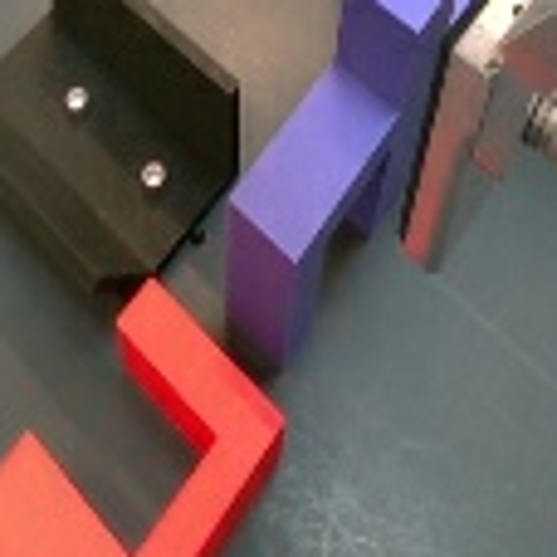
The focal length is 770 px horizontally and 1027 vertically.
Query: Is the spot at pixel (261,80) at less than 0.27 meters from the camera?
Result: No
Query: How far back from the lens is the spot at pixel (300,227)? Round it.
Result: Approximately 0.26 meters
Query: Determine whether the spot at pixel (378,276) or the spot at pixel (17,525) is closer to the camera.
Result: The spot at pixel (17,525)
